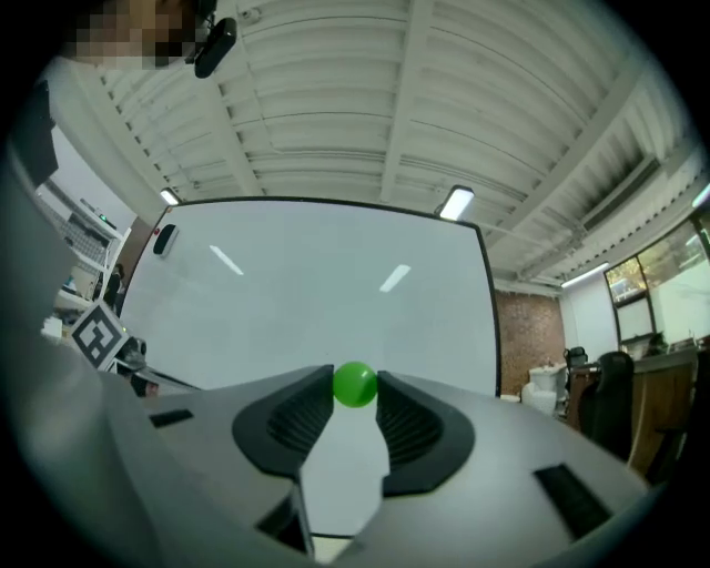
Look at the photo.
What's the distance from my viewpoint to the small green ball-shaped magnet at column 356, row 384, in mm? roughly 97 mm
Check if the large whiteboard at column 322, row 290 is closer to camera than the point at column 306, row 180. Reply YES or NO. YES
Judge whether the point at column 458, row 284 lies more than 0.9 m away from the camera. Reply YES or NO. NO
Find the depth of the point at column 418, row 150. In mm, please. roughly 1253 mm
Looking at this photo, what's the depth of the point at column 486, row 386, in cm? roughly 29.9 cm
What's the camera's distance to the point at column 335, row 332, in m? roughly 0.331 m
